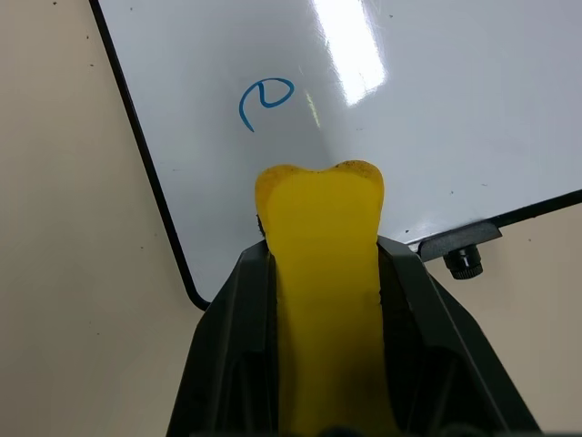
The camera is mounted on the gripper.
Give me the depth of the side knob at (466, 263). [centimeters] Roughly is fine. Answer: 15
